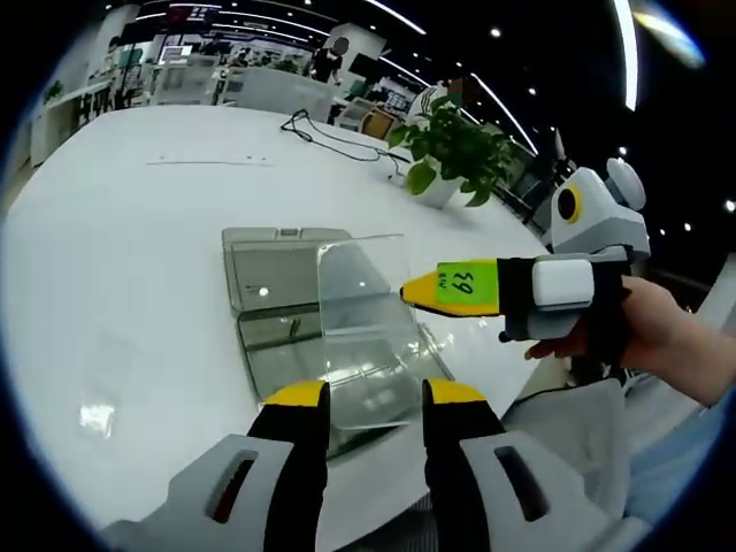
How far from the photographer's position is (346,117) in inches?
92.51

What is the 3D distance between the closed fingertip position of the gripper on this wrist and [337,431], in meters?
0.090

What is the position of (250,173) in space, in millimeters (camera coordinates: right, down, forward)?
(-226, -186, 373)

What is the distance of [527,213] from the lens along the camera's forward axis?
1737 millimetres

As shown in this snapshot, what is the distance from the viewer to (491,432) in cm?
6.2

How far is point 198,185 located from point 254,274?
0.753 ft

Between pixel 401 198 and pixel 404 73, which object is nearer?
pixel 401 198

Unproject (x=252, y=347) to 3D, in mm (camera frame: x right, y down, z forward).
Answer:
(-104, 62, 182)

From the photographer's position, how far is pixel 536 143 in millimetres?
3605

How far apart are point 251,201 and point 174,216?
12.3cm

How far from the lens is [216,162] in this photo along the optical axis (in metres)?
0.353

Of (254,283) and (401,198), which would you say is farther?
(401,198)

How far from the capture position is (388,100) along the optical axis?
3.961 metres

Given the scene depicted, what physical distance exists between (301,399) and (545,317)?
0.120 meters

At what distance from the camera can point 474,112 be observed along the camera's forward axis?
391.6 cm

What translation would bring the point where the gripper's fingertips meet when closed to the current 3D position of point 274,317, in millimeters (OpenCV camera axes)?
(-81, -25, 60)

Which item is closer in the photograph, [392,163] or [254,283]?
[254,283]

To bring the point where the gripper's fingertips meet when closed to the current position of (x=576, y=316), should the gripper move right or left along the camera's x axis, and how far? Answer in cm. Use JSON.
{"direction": "right", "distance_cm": 10.3}

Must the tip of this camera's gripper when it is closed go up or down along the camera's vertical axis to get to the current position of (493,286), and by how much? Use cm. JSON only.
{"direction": "up", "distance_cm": 5.3}

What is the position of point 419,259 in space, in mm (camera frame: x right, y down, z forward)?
(78, -27, 415)

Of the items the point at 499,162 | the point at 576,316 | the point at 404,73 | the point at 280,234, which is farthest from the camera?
the point at 404,73

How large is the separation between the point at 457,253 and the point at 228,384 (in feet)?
1.589

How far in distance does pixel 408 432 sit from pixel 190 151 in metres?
0.593

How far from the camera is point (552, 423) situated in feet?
0.622

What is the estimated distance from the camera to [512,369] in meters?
0.315

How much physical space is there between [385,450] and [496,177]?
62.4 centimetres

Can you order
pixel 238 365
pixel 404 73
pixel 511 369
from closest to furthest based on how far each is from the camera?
pixel 238 365 → pixel 511 369 → pixel 404 73
